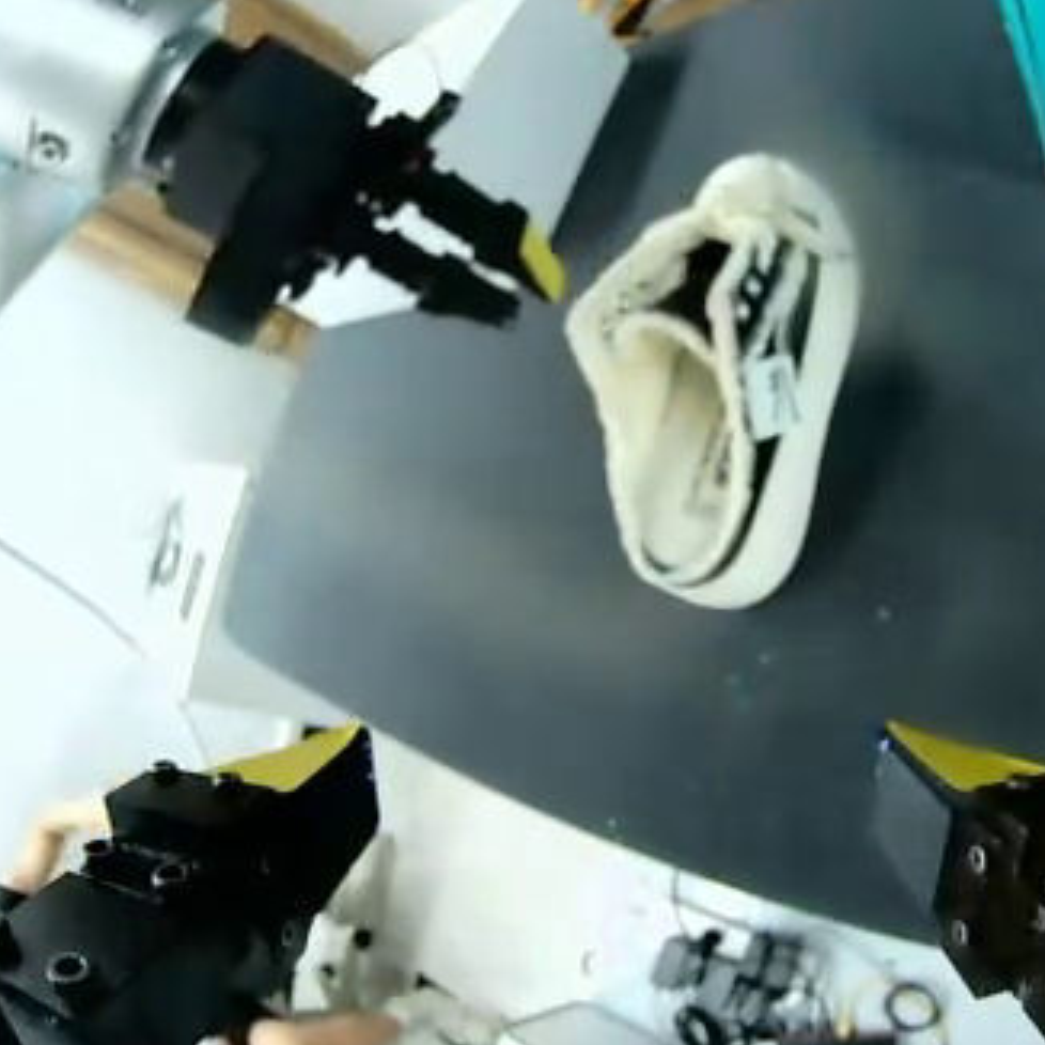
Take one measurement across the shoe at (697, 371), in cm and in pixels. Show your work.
True span ≈ 12.9 cm
Edge pixels: (572, 341), (830, 404)
Span in pixels = √((830 − 572)² + (404 − 341)²) = 266 px
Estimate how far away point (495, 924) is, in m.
1.20
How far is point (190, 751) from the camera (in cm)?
134.7
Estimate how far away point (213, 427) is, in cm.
134.9
